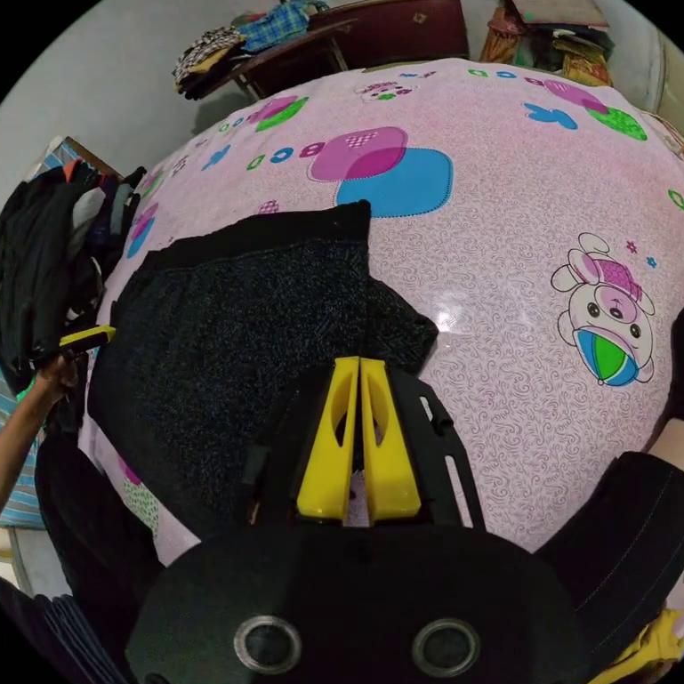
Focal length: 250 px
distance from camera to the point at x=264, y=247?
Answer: Approx. 30.1 centimeters
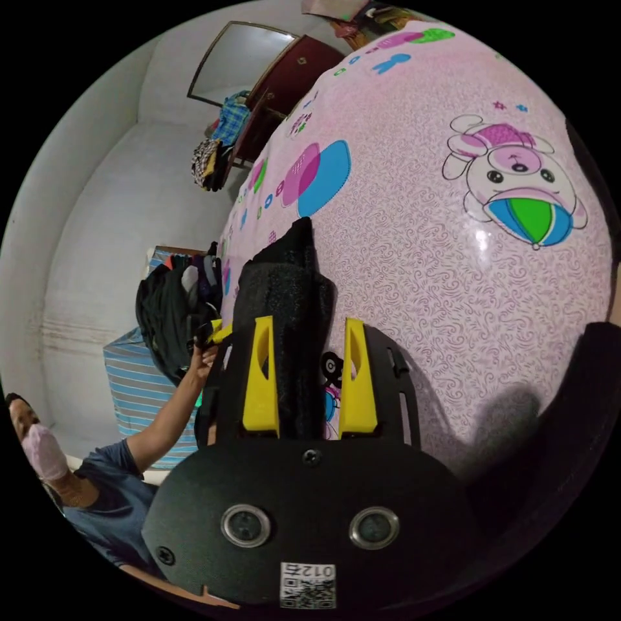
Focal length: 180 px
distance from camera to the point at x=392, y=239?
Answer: Approx. 17.0 centimeters
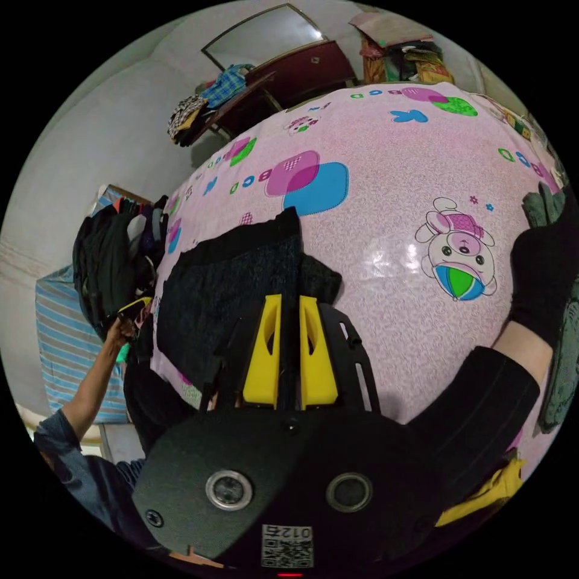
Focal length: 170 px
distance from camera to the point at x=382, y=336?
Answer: Approx. 21.2 centimeters
